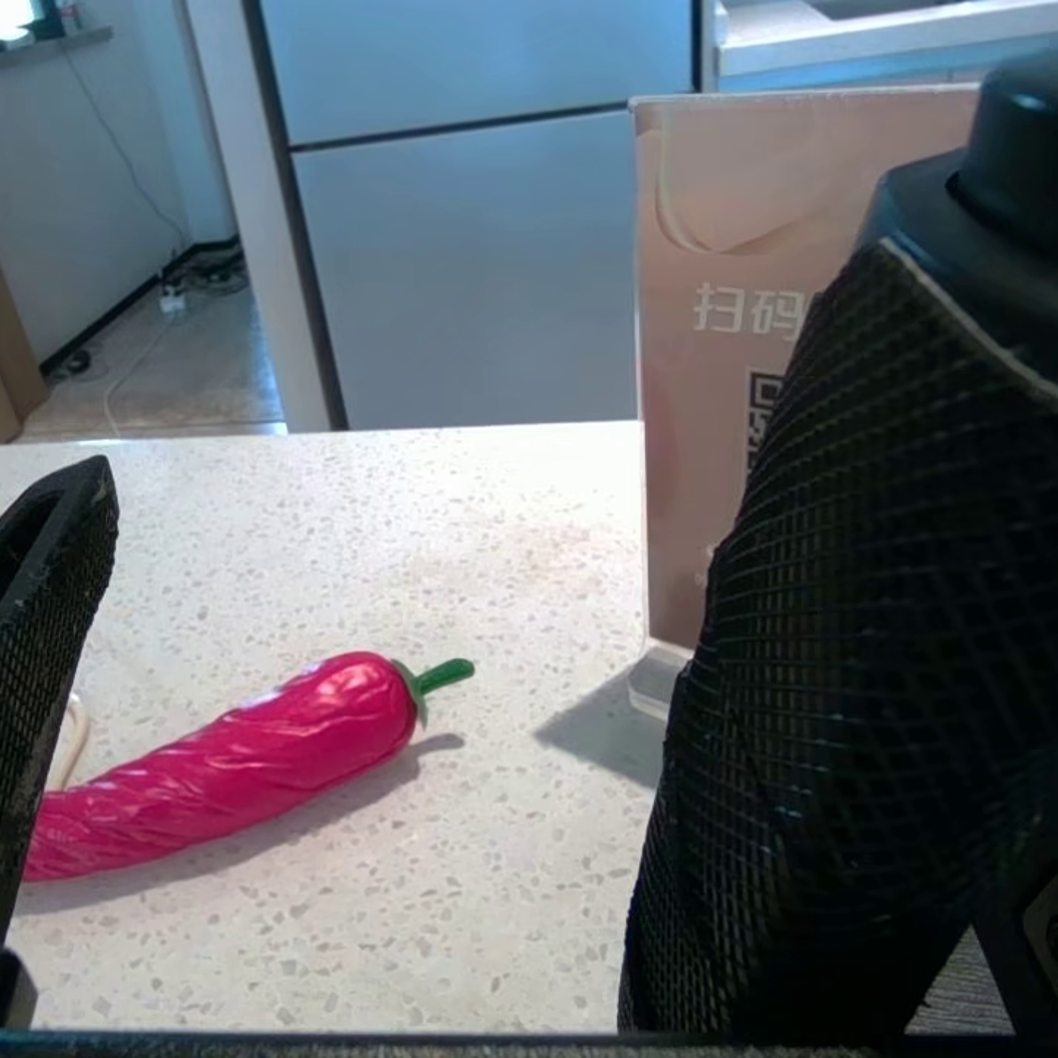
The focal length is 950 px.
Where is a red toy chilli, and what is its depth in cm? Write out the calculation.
Position in the image: (309, 736)
Opposite edges: (222, 716), (270, 817)
Size in pixels = sqrt((270 - 222)**2 + (817 - 716)**2) = 112 px
Actual size ~ 2.9 cm
Distance = focal length * actual size / size in pixels = 950 * 2.9 / 112 = 24.6 cm
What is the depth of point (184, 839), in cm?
25.0
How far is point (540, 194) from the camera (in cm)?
151.5
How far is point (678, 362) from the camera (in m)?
0.235
